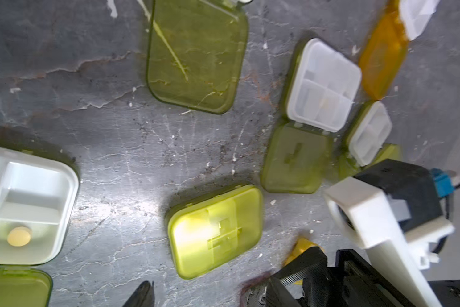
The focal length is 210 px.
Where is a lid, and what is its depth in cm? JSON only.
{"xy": [199, 32], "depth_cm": 14.3}
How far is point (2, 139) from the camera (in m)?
0.116
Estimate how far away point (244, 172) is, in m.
0.210
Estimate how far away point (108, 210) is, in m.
0.158
